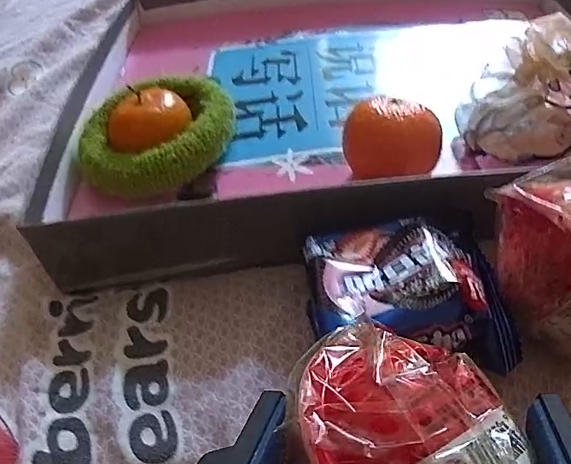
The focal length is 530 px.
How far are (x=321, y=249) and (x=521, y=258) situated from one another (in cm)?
6.3

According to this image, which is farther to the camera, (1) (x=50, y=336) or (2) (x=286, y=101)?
(2) (x=286, y=101)

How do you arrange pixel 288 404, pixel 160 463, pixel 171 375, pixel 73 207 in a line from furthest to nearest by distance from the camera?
1. pixel 73 207
2. pixel 171 375
3. pixel 160 463
4. pixel 288 404

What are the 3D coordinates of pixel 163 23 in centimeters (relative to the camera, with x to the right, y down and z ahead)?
(-9.1, -14.3, 34.2)

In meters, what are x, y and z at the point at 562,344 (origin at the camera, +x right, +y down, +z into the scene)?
(0.081, 0.034, 0.139)

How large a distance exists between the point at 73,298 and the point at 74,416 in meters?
0.05

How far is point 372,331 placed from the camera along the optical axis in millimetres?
111

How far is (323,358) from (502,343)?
66mm

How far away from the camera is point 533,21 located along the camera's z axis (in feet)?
0.70

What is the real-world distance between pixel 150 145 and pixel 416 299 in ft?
0.44

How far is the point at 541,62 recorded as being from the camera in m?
0.21

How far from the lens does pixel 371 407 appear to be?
0.09m

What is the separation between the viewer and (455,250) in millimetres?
159

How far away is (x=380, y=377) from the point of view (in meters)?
0.10

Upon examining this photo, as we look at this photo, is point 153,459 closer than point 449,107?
Yes

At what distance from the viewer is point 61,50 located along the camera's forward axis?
13.13 inches

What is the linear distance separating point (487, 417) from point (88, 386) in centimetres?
13.3

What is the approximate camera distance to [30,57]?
12.95 inches

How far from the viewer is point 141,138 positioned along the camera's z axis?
0.22 m

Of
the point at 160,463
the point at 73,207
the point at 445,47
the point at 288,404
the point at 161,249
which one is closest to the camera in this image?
the point at 288,404

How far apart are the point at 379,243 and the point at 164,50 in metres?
0.22

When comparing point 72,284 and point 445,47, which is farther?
point 445,47

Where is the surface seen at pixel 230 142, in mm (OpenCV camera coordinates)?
(-27, -42, 247)
